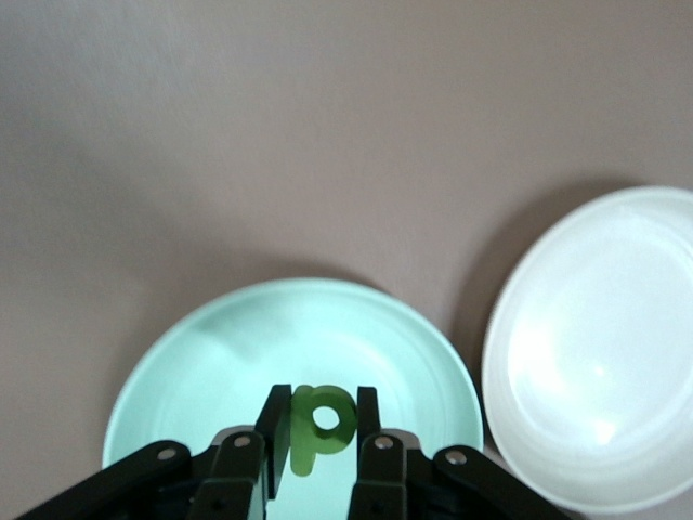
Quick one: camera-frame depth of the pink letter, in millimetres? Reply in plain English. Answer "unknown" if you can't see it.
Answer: unknown
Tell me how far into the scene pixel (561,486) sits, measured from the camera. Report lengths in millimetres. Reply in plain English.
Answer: The camera is 268 mm from pixel (561,486).
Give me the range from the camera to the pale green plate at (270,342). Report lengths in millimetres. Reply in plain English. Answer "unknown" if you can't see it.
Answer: I'd say 228 mm.
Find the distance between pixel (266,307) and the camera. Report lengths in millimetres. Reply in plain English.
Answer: Somewhere near 217 mm.
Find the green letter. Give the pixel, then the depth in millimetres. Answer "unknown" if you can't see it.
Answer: (326,418), 232 mm
